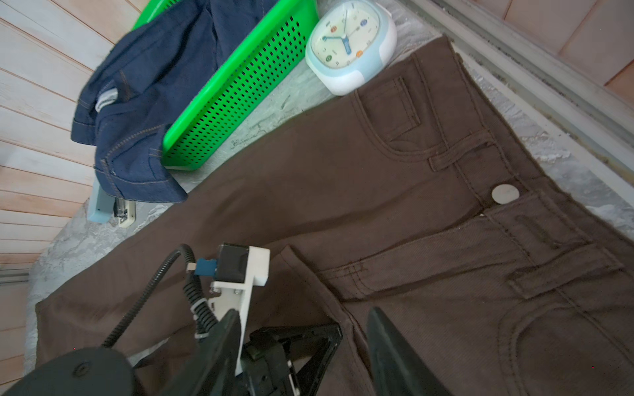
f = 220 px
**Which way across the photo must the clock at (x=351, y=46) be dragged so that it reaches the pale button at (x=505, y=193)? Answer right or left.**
right

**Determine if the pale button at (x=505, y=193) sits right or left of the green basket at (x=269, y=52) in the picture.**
right

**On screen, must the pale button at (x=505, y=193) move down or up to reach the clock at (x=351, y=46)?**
up

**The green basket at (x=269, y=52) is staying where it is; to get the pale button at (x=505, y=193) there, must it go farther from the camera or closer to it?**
farther

